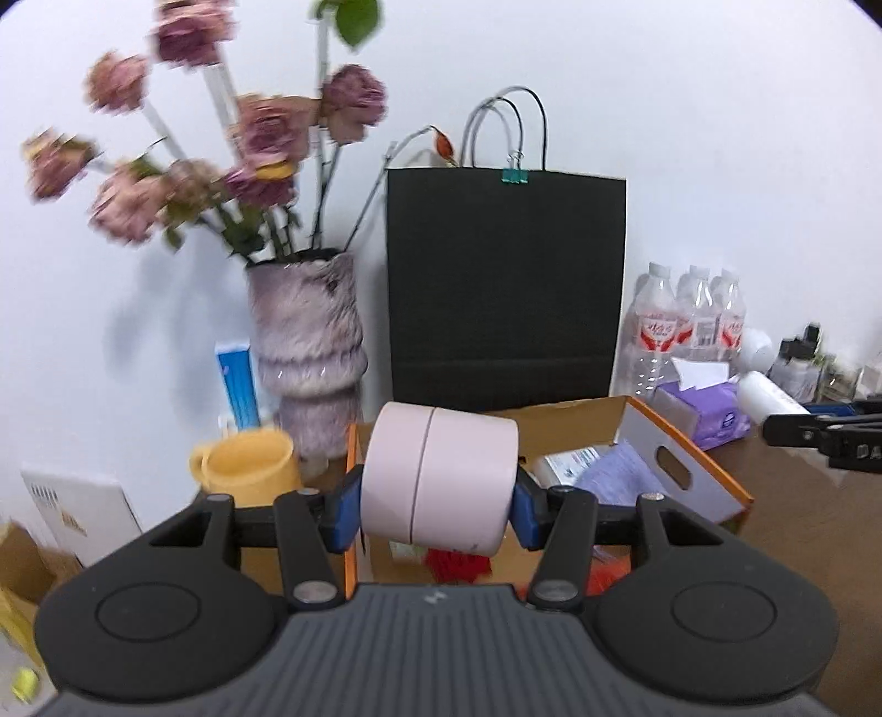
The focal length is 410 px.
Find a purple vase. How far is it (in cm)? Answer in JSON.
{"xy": [307, 349], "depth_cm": 42.3}
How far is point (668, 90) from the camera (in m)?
0.430
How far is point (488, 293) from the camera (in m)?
0.418
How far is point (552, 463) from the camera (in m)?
0.398
